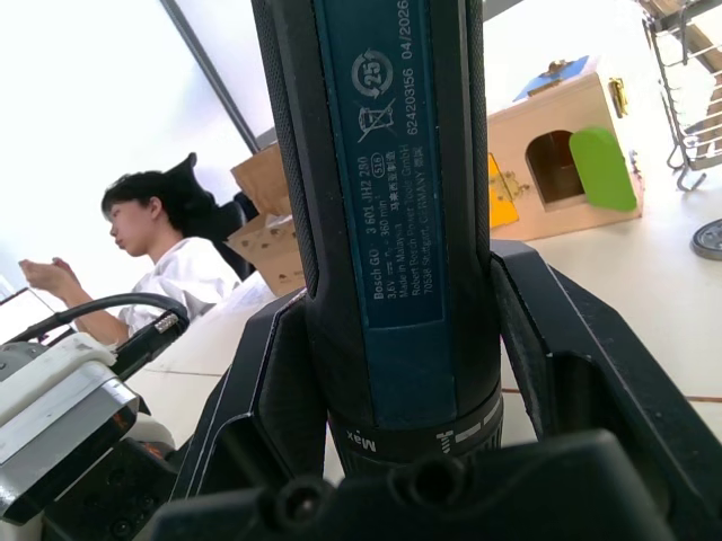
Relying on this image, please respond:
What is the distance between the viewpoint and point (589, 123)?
14.58 inches

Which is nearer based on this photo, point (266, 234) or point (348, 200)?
point (348, 200)

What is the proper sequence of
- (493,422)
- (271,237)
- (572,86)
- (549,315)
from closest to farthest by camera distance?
(549,315) → (493,422) → (572,86) → (271,237)

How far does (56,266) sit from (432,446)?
3.449 ft

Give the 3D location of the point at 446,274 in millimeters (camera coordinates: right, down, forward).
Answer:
(14, 1, 71)

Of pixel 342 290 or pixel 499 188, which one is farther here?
pixel 499 188

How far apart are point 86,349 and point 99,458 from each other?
2.9cm

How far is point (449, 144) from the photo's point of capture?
65 mm

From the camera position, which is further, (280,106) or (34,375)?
(34,375)

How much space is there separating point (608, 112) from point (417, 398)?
0.372 m

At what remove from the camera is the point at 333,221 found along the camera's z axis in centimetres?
6.8

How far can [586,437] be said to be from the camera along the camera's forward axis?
0.201 feet

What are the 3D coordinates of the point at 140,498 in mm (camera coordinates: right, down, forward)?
(-68, 71, 134)

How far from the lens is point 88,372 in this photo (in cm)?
11.8

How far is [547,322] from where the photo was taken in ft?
0.205

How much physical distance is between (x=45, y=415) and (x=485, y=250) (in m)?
0.115

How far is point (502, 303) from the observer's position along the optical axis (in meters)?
0.076

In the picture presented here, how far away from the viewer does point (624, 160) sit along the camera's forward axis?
363 mm

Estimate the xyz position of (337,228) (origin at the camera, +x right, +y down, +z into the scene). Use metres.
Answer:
(-0.004, -0.006, 0.068)

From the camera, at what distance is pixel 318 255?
0.236 feet

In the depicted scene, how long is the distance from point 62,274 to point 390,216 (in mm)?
1050

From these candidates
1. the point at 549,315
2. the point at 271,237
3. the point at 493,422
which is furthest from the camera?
the point at 271,237
